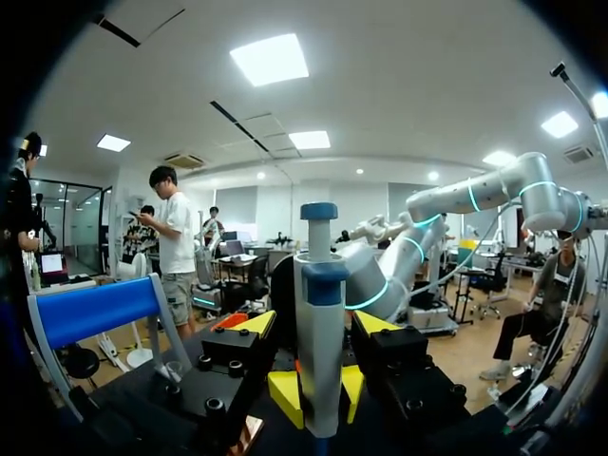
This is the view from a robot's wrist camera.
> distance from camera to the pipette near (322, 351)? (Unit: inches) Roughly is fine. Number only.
3
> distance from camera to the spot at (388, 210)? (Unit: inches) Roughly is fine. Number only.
200
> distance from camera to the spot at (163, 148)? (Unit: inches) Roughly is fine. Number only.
103
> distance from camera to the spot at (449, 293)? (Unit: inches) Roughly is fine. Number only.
118
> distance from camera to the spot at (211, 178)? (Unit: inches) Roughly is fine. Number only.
177
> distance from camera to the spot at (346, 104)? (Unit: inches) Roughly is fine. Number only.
79
